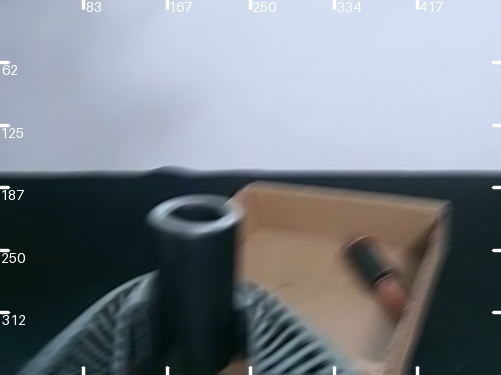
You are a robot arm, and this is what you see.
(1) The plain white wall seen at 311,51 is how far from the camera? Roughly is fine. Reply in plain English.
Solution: Somewhere near 457 mm.
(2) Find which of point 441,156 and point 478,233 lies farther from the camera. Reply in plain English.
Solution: Point 441,156 lies farther out.
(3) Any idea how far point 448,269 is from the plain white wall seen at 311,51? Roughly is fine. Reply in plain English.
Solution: Somewhere around 212 mm.
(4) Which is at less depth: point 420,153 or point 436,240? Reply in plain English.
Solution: Point 436,240, I think.
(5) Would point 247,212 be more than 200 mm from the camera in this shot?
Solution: yes
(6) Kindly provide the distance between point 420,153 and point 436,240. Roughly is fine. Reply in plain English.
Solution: I'd say 147 mm.
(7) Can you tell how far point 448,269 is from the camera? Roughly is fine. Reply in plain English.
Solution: I'd say 371 mm.
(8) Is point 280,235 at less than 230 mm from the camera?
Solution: no
